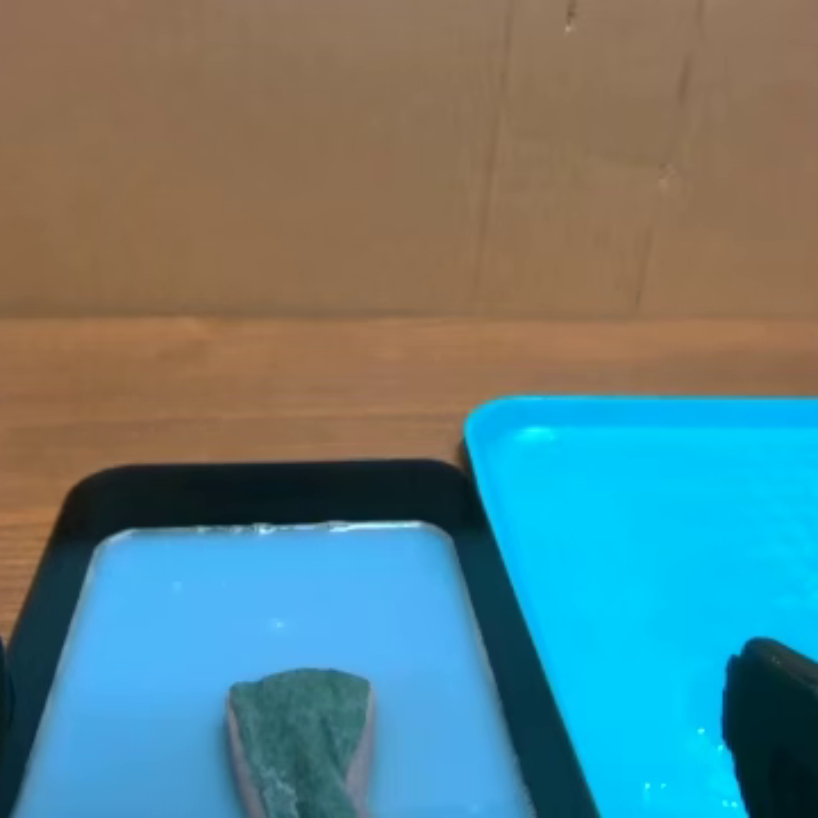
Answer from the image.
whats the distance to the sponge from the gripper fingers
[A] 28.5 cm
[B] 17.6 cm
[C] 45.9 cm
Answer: B
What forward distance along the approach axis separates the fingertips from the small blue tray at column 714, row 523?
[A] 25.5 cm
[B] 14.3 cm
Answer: A
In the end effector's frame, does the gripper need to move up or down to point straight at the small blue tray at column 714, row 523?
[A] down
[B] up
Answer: A
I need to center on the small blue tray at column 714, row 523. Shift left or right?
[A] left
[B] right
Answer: B
